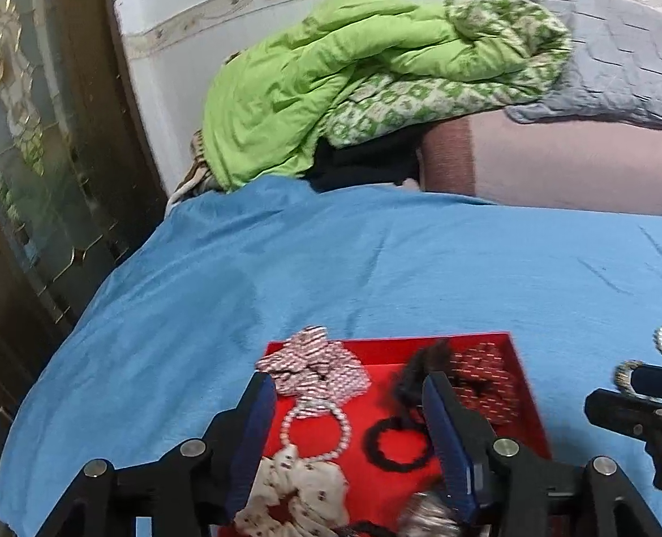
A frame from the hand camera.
Measured from the camera, the point at (x=369, y=291) is 42.3 centimeters away.
Measured from the camera, the point at (x=411, y=130) is 64.6 centimeters away.
Measured from the camera, the point at (x=190, y=225) is 64.2 centimeters away.
Measured from the camera, the point at (x=416, y=308) is 38.7 centimeters away.
Measured from the camera, the point at (x=265, y=159) is 68.5 centimeters away.
Measured from the camera, the point at (x=194, y=341) is 38.8 centimeters away.
The camera is separated from the point at (x=633, y=306) by 31.6 centimeters.
